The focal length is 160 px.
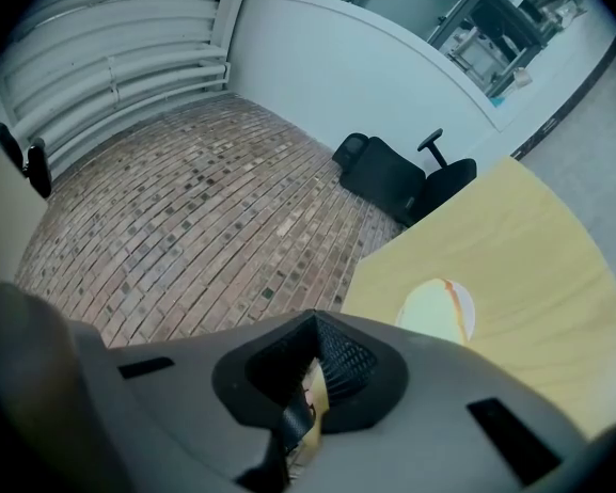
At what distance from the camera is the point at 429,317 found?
22.6 cm

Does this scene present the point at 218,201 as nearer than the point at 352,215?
Yes

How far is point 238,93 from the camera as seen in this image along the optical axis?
125.8 cm

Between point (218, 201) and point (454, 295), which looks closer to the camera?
point (454, 295)

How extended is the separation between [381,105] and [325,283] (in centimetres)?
133.4

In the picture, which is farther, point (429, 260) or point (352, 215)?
point (352, 215)

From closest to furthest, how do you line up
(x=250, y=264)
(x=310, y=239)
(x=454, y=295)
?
(x=454, y=295), (x=250, y=264), (x=310, y=239)

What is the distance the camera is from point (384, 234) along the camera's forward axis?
43.76 inches

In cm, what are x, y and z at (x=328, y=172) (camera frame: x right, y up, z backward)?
(15.6, 57.7, -117.3)

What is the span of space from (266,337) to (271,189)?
3.029 feet

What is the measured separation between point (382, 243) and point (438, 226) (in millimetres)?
757

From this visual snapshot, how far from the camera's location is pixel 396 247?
18.09 inches

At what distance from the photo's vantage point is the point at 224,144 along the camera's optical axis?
0.908m

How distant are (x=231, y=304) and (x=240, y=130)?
3.986 ft

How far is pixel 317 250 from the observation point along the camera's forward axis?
837 millimetres

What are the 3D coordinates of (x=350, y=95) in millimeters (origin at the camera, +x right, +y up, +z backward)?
(324, 1176, -935)

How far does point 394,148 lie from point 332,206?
782 millimetres

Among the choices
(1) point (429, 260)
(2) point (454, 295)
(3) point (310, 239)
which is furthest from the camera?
(3) point (310, 239)

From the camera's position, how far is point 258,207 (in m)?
0.812

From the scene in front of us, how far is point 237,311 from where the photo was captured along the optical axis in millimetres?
586

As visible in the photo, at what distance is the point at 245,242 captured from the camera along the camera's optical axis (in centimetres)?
71.1

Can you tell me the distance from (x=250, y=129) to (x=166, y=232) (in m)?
1.002

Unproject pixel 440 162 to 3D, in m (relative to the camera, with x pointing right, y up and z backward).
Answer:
(0.948, 0.592, -0.862)
